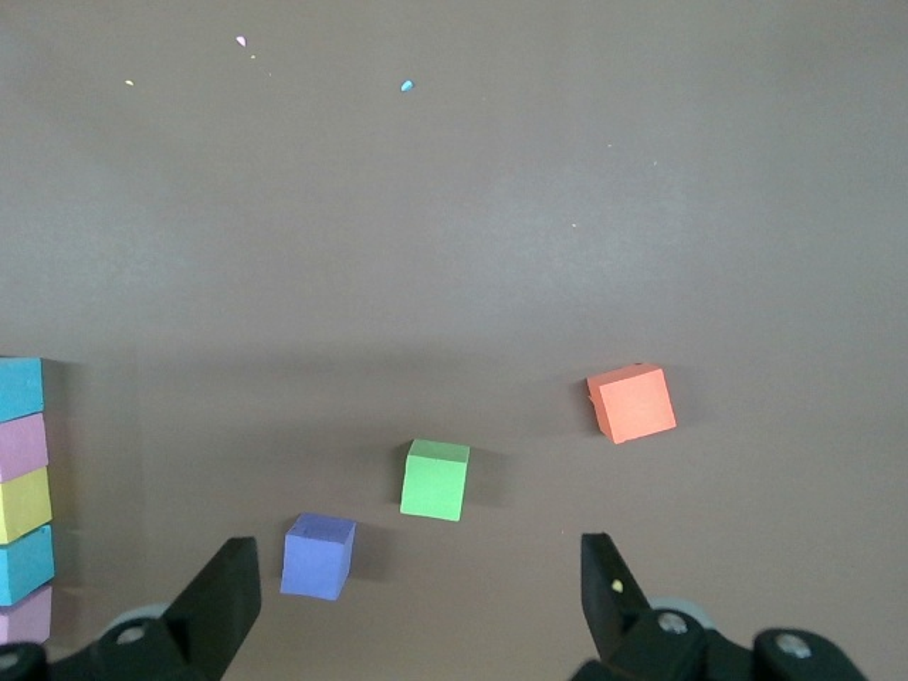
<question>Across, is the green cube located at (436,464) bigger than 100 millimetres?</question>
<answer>No</answer>
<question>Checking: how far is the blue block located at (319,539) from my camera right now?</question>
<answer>About 54.4 centimetres</answer>
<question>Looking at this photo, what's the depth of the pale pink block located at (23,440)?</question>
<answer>About 57.4 centimetres</answer>
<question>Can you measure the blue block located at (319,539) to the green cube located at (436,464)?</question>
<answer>About 14.1 centimetres</answer>
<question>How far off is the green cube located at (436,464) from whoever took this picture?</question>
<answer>About 53.1 centimetres</answer>
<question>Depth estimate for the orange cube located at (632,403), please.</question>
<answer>About 51.6 centimetres</answer>
